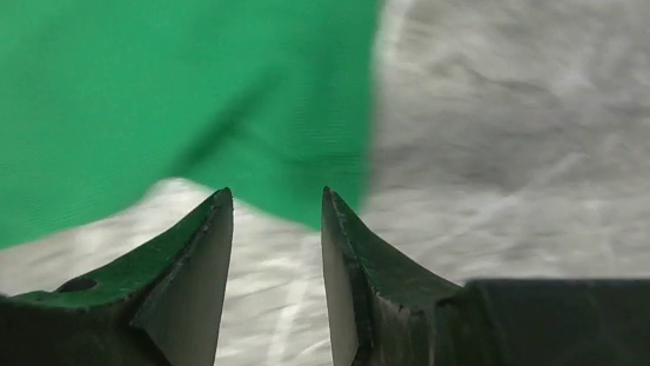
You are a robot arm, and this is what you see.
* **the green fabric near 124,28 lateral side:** Left.
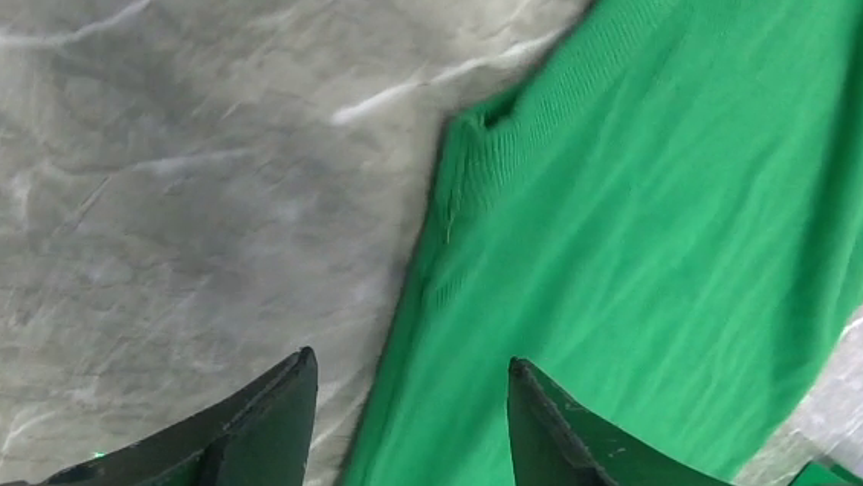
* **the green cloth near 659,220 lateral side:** Right.
